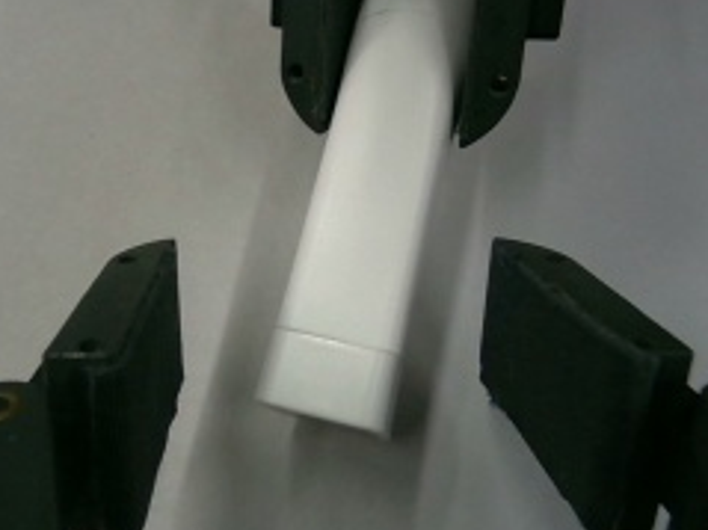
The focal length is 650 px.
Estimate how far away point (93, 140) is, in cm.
15.7
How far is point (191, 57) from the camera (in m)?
0.17
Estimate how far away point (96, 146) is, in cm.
15.6
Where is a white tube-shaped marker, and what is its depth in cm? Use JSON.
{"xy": [330, 368], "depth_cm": 9.7}
